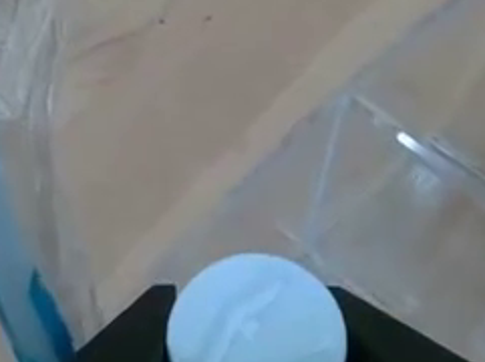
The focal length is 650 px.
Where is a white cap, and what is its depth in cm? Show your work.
Pixel: (254, 342)
Edges: (168, 340), (345, 340)
Apparent size = 345 - 168 = 177 px
Physical size: about 2.2 cm
Distance = focal length * physical size / apparent size = 650 * 2.2 / 177 = 8.1 cm
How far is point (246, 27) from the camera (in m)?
0.220
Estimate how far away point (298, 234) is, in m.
0.190
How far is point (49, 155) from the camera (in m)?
0.207
